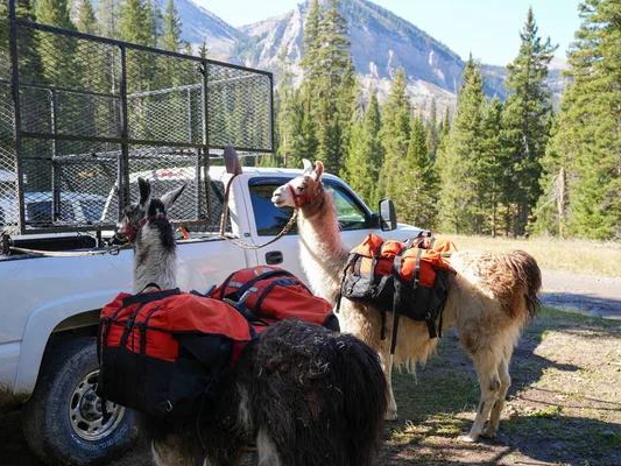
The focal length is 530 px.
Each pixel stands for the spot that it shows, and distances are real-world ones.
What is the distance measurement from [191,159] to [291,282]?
11.7ft

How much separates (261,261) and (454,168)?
4531 centimetres

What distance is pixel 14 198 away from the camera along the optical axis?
477 centimetres

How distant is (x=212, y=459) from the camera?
8.81 ft

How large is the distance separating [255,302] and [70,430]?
1.95 metres

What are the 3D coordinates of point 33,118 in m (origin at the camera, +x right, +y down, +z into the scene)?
(-3.43, -1.42, 6.49)

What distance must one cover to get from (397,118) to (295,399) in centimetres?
5956

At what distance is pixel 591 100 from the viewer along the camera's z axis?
35648 millimetres

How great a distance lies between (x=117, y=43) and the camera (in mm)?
4482

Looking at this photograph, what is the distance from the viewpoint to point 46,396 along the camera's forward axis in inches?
147

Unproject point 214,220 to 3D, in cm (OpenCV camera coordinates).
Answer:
(-105, -13, 579)

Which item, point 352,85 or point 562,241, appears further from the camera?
point 352,85

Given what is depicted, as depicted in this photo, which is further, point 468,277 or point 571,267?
point 571,267

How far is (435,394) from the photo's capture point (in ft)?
19.5

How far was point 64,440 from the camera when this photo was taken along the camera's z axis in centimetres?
377

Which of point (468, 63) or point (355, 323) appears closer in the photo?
point (355, 323)

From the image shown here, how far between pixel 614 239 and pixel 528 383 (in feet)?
96.4

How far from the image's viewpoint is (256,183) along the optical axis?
5.76 m

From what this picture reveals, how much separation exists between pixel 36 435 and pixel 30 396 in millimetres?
270

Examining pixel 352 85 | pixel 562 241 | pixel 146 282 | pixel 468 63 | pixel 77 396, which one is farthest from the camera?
pixel 352 85

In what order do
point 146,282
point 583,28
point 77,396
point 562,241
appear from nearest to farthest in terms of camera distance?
point 146,282 < point 77,396 < point 562,241 < point 583,28

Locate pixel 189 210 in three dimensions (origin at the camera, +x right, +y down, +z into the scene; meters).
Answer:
(-1.27, -0.24, 5.53)

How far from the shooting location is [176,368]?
243 centimetres
